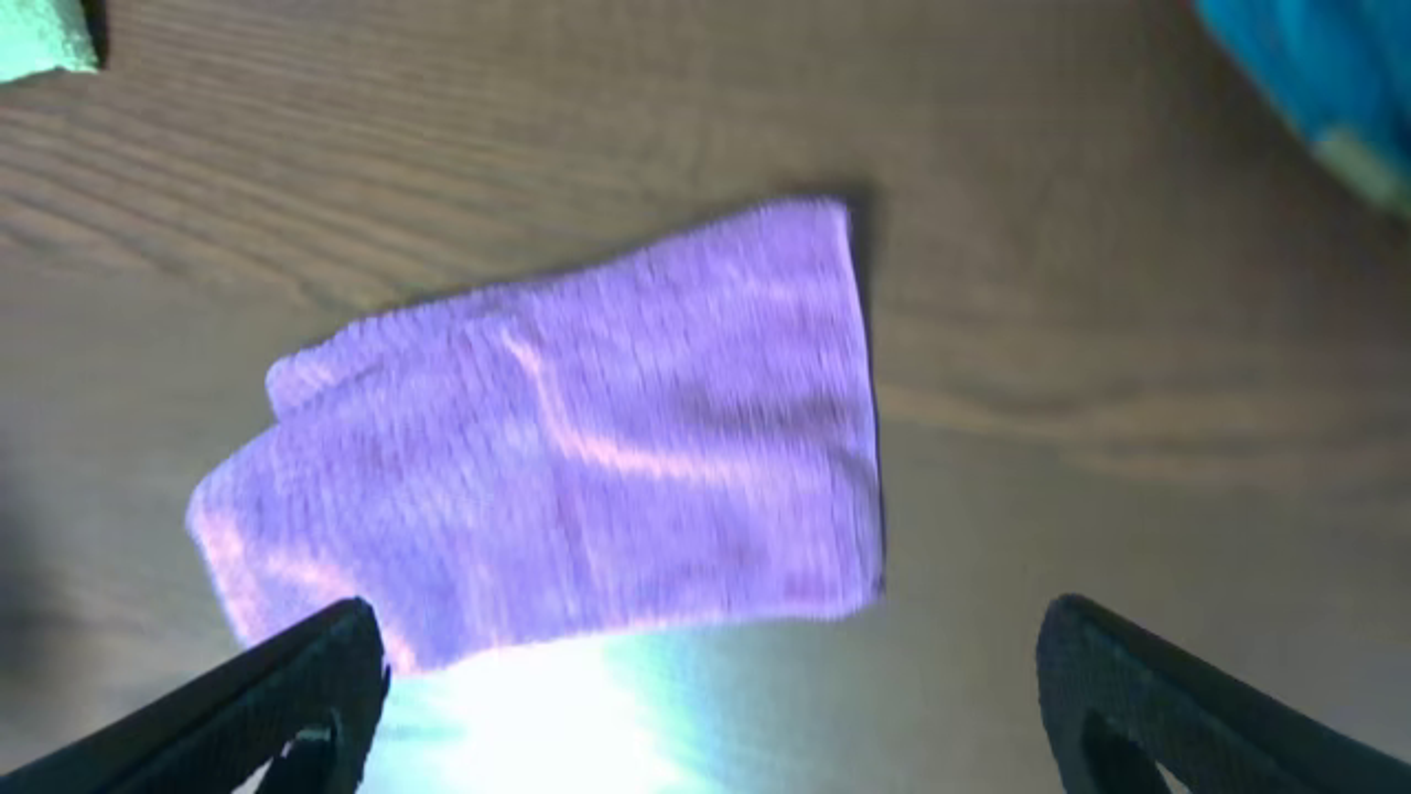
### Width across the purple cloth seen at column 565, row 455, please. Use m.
About 0.160m across.

